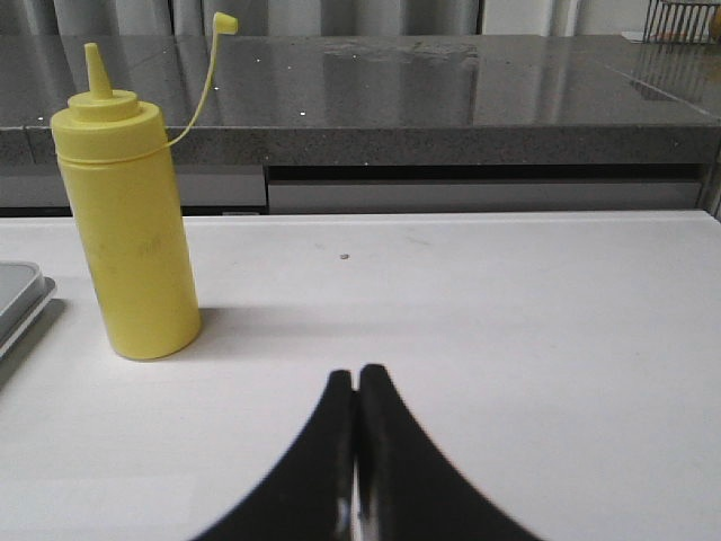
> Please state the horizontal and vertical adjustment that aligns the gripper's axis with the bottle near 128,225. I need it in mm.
Move 140 mm left and 28 mm down.
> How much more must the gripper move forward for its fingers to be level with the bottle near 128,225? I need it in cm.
It's 21.8 cm.
